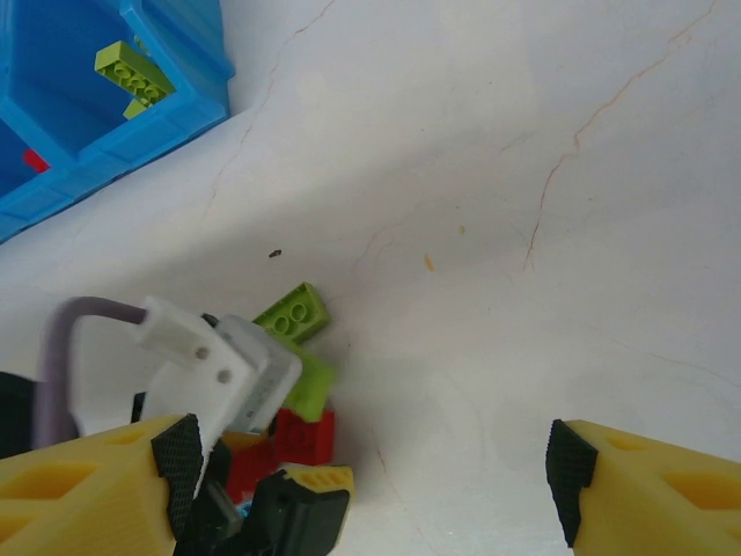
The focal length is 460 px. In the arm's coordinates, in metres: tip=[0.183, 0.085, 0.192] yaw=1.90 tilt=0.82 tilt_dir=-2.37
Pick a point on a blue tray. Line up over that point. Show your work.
Blue tray: at (60, 109)
Spot straight below the gripper: (507, 413)
Offset right in the image ≈ -0.353 m
Offset up in the image ≈ 0.253 m
Image right, in the arm's axes = (cos(yaw), sin(yaw)) = (cos(1.90), sin(1.90)) = (-0.323, 0.946)
Image up, in the arm's axes = (-sin(yaw), cos(yaw)) = (-0.946, -0.323)
Move = offset right × image right + offset up × image up = -0.353 × (-0.323, 0.946) + 0.253 × (-0.946, -0.323) = (-0.125, -0.416) m
Target = tip + move = (0.183, 0.085) + (-0.125, -0.416) = (0.058, -0.331) m
Length of the move = √((-0.125)² + (-0.416)²) = 0.434 m
Lined up before moving (within 0.02 m)? 0.434 ≥ 0.02, so no
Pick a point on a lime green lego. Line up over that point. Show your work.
Lime green lego: at (296, 317)
Spot straight below the gripper: (507, 413)
Offset right in the image ≈ -0.138 m
Offset up in the image ≈ 0.062 m
Image right, in the arm's axes = (cos(yaw), sin(yaw)) = (cos(1.90), sin(1.90)) = (-0.323, 0.946)
Image up, in the arm's axes = (-sin(yaw), cos(yaw)) = (-0.946, -0.323)
Move = offset right × image right + offset up × image up = -0.138 × (-0.323, 0.946) + 0.062 × (-0.946, -0.323) = (-0.014, -0.151) m
Target = tip + move = (0.183, 0.085) + (-0.014, -0.151) = (0.169, -0.066) m
Length of the move = √((-0.014)² + (-0.151)²) = 0.152 m
Lined up before moving (within 0.02 m)? 0.152 ≥ 0.02, so no
